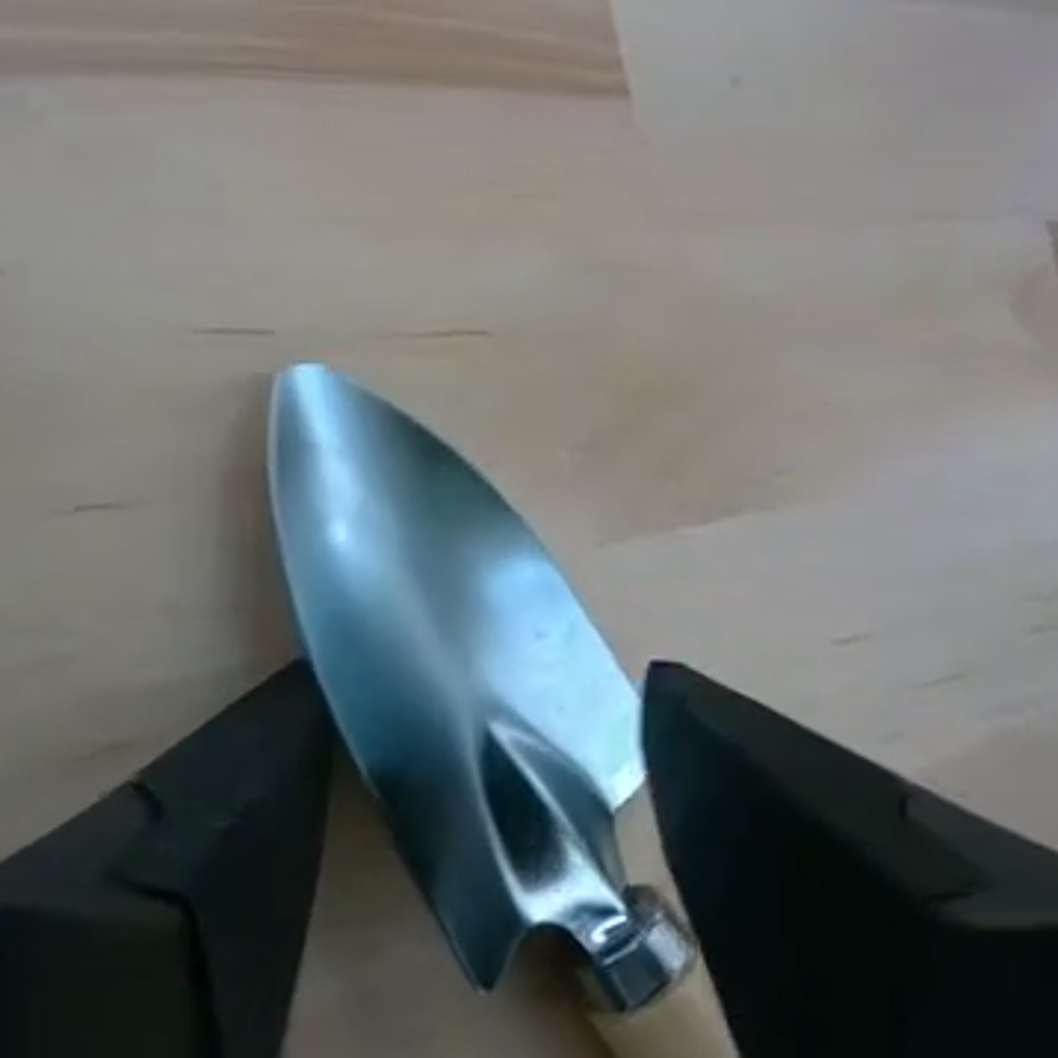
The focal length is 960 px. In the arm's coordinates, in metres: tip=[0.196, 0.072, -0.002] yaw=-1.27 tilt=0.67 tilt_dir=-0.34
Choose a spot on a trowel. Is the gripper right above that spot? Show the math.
Trowel: at (438, 675)
Going straight down, the gripper lands at: (490, 701)
Gap right in the picture ≈ -0.013 m
Gap up in the picture ≈ 0.003 m
Picture right, in the arm's axes = (cos(yaw), sin(yaw)) = (cos(-1.27), sin(-1.27)) = (0.296, -0.955)
Picture up, in the arm's axes = (-sin(yaw), cos(yaw)) = (0.955, 0.296)
Move = gap right × picture right + gap up × picture up = -0.013 × (0.296, -0.955) + 0.003 × (0.955, 0.296) = (-0.001, 0.013) m
Target = tip + move = (0.196, 0.072) + (-0.001, 0.013) = (0.195, 0.085) m
Distance to move = √((-0.001)² + 0.013²) = 0.013 m
Lined up (within 0.02 m)? 0.013 < 0.02, so yes
